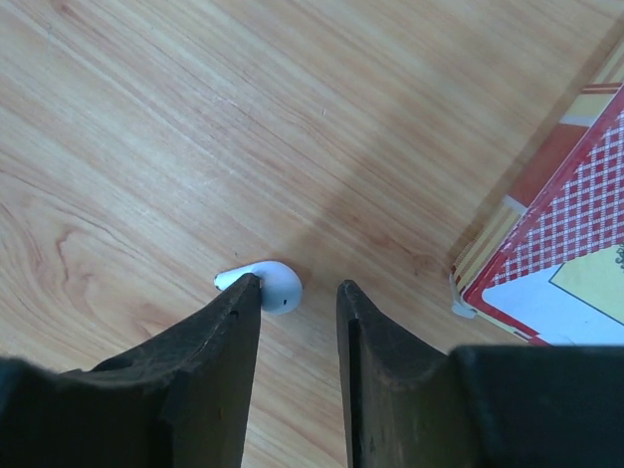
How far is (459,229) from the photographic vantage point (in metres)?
0.142

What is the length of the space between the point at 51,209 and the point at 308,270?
97 mm

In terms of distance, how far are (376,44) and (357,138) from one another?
0.093 feet

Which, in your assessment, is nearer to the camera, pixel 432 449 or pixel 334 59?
pixel 432 449

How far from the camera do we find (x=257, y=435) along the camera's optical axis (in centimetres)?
17.7

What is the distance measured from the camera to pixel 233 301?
117 mm

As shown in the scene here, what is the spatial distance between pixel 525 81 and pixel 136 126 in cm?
12.4

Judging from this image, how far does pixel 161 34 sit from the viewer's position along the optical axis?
0.134 metres

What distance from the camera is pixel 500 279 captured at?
124mm

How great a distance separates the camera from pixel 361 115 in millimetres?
134

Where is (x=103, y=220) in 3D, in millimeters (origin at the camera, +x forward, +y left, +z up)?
(155, 76, 5)

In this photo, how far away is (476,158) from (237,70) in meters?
0.080

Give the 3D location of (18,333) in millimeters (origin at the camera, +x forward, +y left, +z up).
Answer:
(175, 121, -41)

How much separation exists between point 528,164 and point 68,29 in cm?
15.3

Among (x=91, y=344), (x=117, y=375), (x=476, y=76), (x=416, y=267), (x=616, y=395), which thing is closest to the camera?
(x=616, y=395)

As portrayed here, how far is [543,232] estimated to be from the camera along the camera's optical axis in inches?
4.65

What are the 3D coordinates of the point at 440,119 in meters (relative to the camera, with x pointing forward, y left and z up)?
(0.132, -0.040, 0.035)

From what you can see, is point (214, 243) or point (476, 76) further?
point (214, 243)

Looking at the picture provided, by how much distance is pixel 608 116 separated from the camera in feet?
0.357

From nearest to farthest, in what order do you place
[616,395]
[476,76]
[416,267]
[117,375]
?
[616,395]
[117,375]
[476,76]
[416,267]

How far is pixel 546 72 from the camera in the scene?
124mm
